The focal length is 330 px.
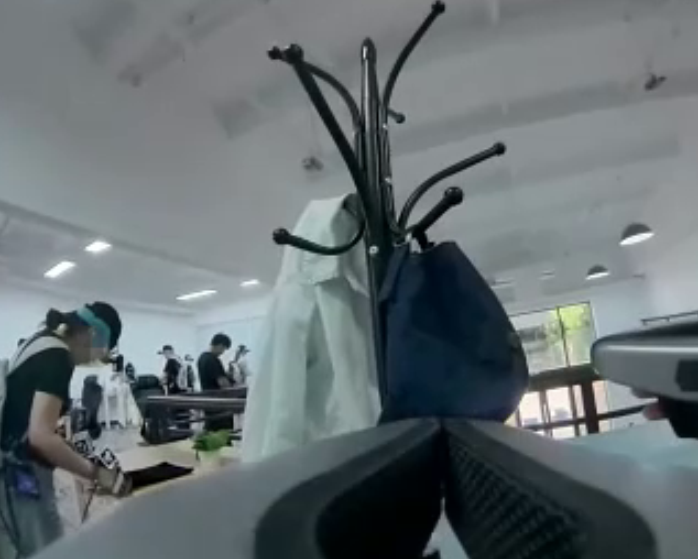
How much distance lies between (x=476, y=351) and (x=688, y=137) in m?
5.235

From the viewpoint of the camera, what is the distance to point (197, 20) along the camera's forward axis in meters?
1.976

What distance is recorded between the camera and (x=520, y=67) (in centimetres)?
240.7

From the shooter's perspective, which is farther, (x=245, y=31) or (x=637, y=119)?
(x=637, y=119)

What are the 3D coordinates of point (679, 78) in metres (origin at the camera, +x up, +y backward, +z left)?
(2.132, -1.995, -3.344)

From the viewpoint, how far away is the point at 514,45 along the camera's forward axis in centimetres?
217.8

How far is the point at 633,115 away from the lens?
2.626m

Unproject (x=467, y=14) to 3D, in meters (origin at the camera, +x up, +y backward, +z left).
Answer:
(2.027, -1.956, -0.800)

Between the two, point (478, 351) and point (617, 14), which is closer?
point (478, 351)

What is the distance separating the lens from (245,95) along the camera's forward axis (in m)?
2.814

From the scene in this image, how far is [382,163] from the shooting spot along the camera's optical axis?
0.444 m

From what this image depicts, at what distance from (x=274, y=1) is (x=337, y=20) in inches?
19.43

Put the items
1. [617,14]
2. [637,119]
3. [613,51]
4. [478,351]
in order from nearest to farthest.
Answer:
[478,351]
[617,14]
[613,51]
[637,119]

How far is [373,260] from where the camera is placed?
41.9cm

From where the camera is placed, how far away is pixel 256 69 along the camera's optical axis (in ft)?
8.289

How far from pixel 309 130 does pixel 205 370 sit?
2898mm

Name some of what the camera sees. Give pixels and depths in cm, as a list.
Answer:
- bag [445,340]: 30.8 cm
- coat [309,326]: 50.8 cm

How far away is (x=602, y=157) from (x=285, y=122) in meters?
3.995
